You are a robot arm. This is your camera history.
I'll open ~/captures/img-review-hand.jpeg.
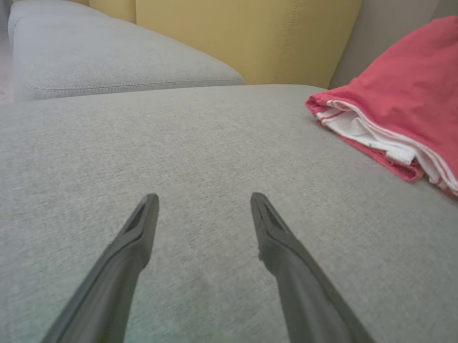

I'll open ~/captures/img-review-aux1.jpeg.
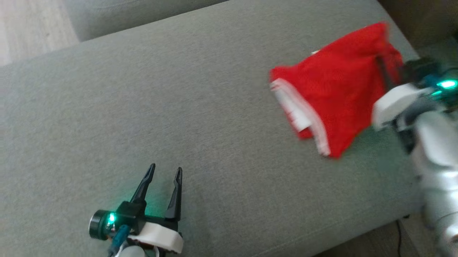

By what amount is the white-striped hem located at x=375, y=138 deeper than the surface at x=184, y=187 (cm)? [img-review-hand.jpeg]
roughly 11.9cm
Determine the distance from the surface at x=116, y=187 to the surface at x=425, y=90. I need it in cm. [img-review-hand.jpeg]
roughly 33.4cm
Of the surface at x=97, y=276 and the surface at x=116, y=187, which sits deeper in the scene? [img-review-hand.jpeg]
the surface at x=116, y=187
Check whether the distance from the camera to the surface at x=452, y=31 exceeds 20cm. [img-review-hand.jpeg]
yes
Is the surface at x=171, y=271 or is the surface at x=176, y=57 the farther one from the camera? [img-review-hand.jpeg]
the surface at x=176, y=57
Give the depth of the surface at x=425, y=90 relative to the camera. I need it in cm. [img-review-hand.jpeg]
roughly 27.8cm
